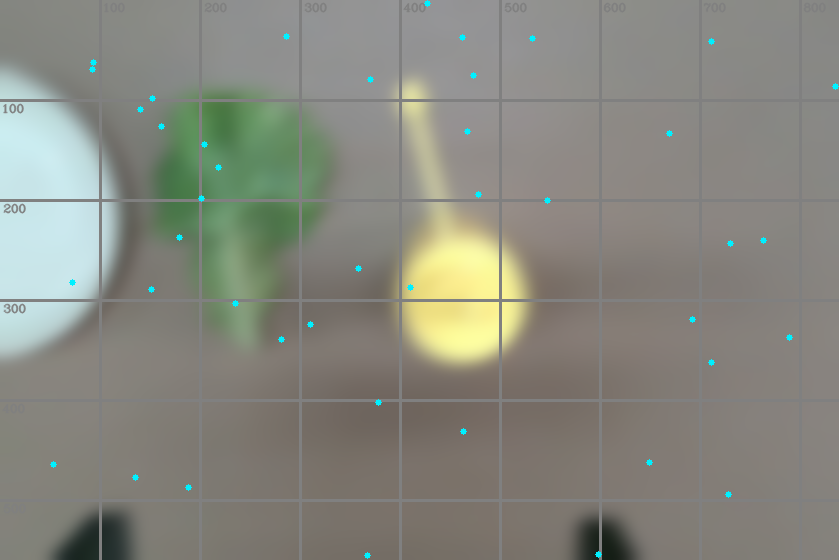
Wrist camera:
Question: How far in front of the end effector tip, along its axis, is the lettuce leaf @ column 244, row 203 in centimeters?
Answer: 35.7

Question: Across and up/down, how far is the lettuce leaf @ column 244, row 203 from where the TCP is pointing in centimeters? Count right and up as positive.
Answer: [-9.8, 5.7]

